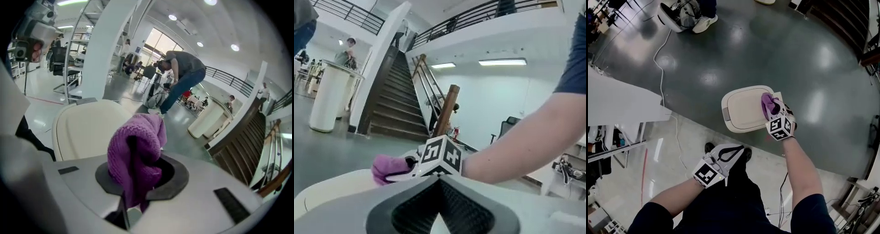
- camera depth of the cloth at pixel x=391, y=167: 0.29 m
- pixel x=420, y=3 depth: 4.59 m
- estimated depth of pixel x=334, y=39: 4.13 m
- estimated depth of pixel x=498, y=42: 2.24 m
- camera proximity pixel x=427, y=49 vs pixel x=366, y=145: pixel x=366, y=145
- less depth (pixel x=347, y=146 vs pixel x=520, y=32): pixel x=347, y=146
